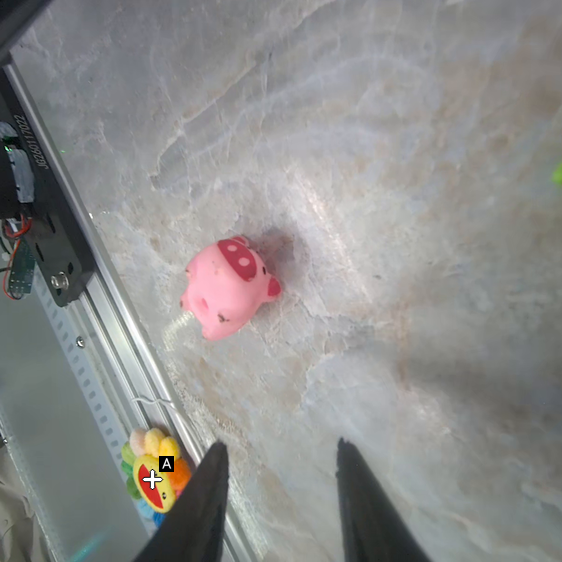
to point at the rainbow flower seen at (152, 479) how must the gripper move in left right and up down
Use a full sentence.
Aiming the tool tip at the rainbow flower seen at (152, 479) without moving forward requires 0.086 m to the left and 0.123 m down.

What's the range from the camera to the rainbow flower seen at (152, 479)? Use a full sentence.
The depth of the rainbow flower seen at (152, 479) is 0.215 m.

